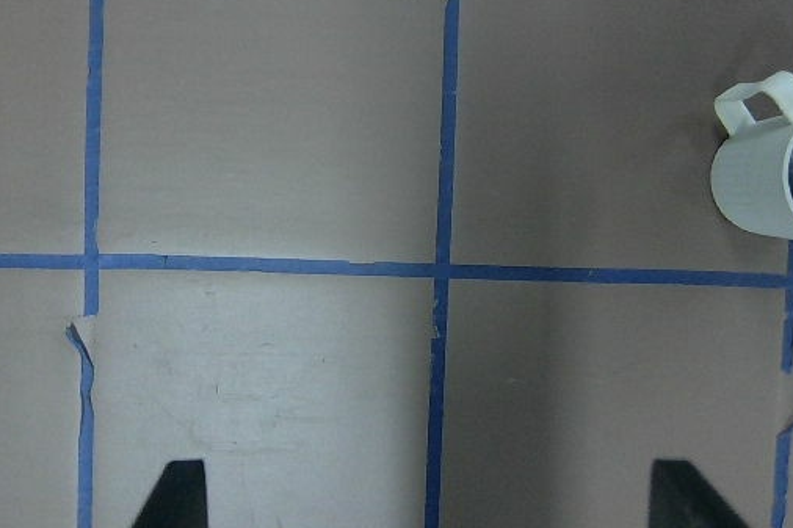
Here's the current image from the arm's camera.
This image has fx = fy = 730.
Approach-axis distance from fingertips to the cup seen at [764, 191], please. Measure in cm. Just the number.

27

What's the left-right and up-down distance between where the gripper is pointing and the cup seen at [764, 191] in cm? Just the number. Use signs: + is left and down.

-22, -4

